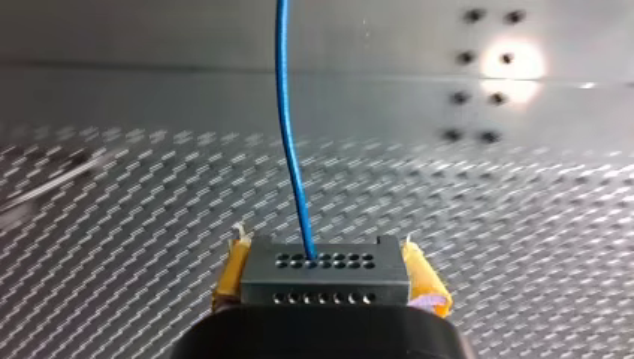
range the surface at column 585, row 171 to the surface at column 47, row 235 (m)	0.479
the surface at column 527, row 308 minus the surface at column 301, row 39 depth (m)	0.071
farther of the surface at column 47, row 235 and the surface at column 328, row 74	surface at column 47, row 235
